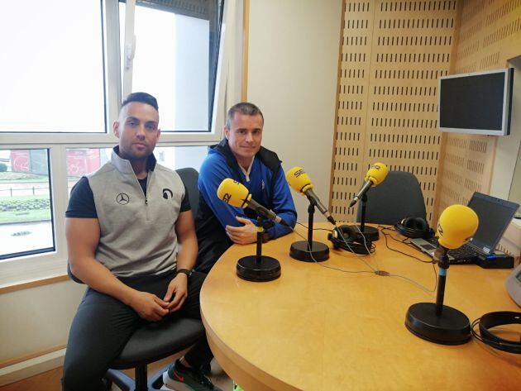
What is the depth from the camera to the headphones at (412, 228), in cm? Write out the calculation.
Opposite edges: (395, 227), (432, 229)
Actual size across the line of sight ≈ 19.9 cm
Apparent size = sqrt((432 - 395)^2 + (229 - 227)^2) = 37 px
Focal length ≈ 390 px
Distance = focal length * actual size / apparent size = 390 * 19.9 / 37 = 209.8 cm
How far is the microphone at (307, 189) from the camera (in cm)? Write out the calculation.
Opposite edges: (287, 171), (335, 223)
Actual size across the line of sight ≈ 30.8 cm
Apparent size = sqrt((335 - 287)^2 + (223 - 171)^2) = 71 px
Distance = focal length * actual size / apparent size = 390 * 30.8 / 71 = 169.2 cm
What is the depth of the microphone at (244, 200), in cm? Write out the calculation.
Opposite edges: (217, 189), (291, 228)
Actual size across the line of sight ≈ 31.6 cm
Apparent size = sqrt((291 - 217)^2 + (228 - 189)^2) = 84 px
Distance = focal length * actual size / apparent size = 390 * 31.6 / 84 = 146.7 cm
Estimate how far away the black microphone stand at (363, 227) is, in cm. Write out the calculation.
Opposite edges: (362, 195), (375, 241)
Actual size across the line of sight ≈ 24.5 cm
Apparent size = sqrt((375 - 362)^2 + (241 - 195)^2) = 48 px
Distance = focal length * actual size / apparent size = 390 * 24.5 / 48 = 199.1 cm
